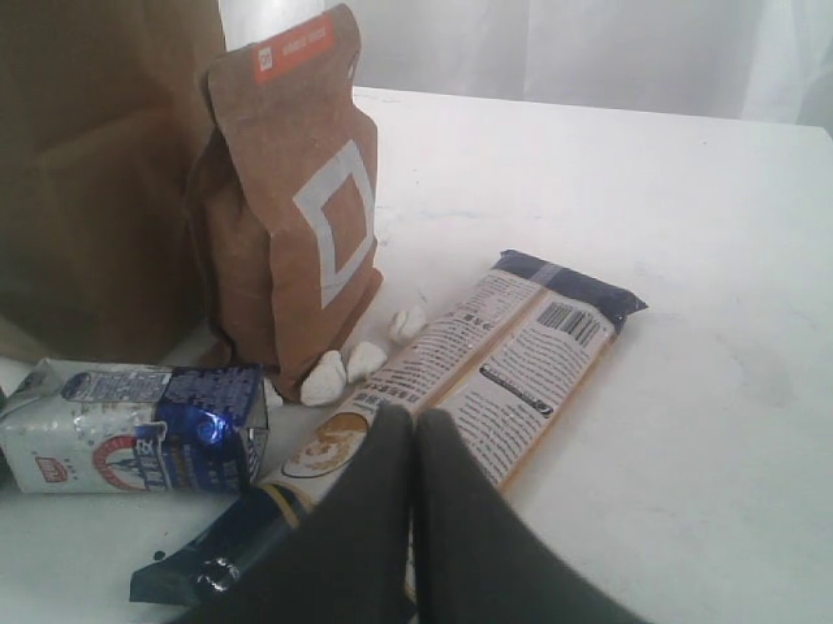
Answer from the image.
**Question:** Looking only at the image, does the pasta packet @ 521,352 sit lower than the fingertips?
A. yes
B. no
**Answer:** B

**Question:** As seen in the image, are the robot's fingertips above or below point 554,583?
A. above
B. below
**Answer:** A

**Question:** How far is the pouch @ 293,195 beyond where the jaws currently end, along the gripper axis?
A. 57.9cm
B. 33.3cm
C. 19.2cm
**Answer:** C

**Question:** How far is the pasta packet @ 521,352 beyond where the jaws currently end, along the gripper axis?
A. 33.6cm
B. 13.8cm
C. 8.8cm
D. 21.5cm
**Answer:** D

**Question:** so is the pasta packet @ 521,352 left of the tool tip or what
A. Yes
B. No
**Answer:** B

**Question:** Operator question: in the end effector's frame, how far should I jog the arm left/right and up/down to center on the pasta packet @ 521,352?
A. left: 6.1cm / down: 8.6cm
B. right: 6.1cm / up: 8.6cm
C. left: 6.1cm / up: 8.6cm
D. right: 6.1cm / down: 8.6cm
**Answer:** D

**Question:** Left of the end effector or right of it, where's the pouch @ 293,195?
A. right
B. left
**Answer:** B

